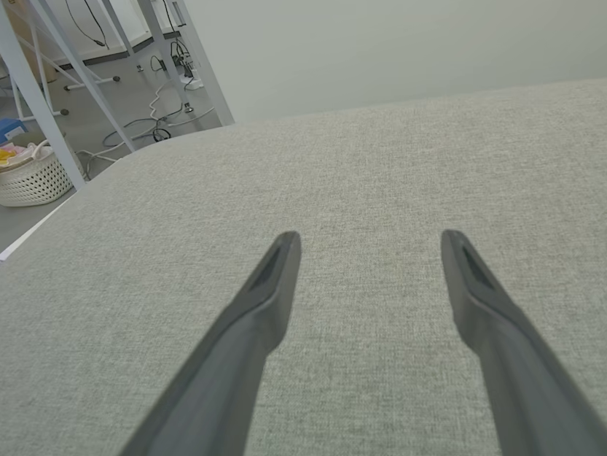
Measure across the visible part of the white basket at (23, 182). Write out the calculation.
Physical span ≈ 12.5 cm
Opposite edges: (18, 166), (32, 205)
Span in pixels = √((32 - 18)² + (205 - 166)²) = 41 px
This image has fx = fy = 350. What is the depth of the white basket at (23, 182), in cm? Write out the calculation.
Depth = focal length · physical span / span in pixels = 350 · 12.5 / 41 = 106.7 cm
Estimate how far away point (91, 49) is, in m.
2.26
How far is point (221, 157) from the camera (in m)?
0.32
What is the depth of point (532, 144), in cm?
23.9
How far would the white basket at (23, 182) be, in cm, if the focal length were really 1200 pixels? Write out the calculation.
Depth = focal length · physical span / span in pixels = 1200 · 12.5 / 41 = 365.9 cm
